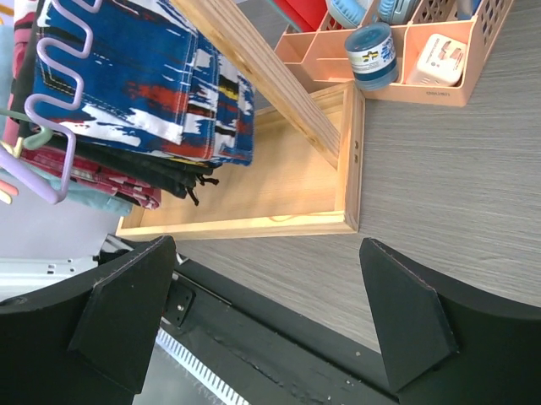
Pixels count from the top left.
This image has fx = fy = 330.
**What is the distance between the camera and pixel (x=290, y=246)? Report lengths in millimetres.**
538 mm

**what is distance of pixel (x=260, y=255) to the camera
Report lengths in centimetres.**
56.6 cm

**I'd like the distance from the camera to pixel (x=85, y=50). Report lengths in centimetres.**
31.5 cm

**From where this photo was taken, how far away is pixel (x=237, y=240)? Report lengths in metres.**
0.608 m

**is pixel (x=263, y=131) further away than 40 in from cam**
No

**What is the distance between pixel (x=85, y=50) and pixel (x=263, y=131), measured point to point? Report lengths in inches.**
15.5 in

